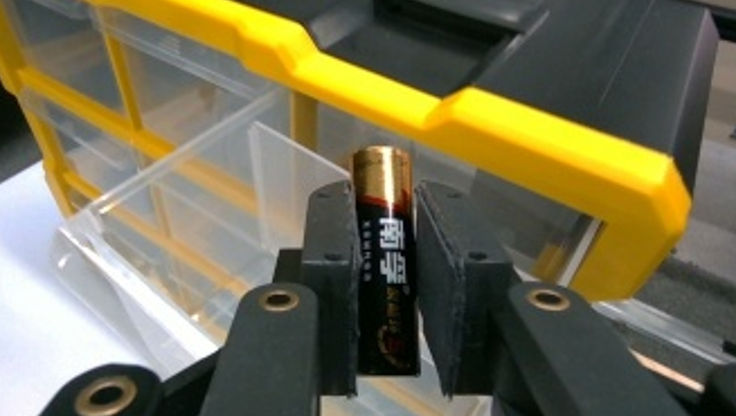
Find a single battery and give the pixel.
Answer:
(386, 261)

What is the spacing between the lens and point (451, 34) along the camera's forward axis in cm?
20.6

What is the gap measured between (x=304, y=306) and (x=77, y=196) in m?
0.41

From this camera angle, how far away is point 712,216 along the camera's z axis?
1474 mm

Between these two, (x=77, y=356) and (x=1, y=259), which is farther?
(x=1, y=259)

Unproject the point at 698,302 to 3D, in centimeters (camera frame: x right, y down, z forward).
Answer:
(82.1, 23.4, 125.9)

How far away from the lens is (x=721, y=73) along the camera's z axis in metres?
1.12

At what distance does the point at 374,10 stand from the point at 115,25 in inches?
4.85

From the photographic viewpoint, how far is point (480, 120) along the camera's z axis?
14.7cm

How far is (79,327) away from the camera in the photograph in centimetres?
42.4

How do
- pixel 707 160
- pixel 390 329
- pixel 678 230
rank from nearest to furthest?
pixel 390 329
pixel 678 230
pixel 707 160

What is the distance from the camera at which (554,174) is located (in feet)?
0.47

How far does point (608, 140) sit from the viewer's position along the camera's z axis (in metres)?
0.14

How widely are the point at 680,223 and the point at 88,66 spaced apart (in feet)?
0.98

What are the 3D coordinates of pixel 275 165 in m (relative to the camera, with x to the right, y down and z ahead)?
(-0.035, -0.016, 0.181)

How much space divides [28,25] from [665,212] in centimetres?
35.2

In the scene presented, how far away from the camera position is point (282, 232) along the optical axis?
21.0 cm

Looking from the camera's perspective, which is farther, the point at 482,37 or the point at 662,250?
the point at 482,37
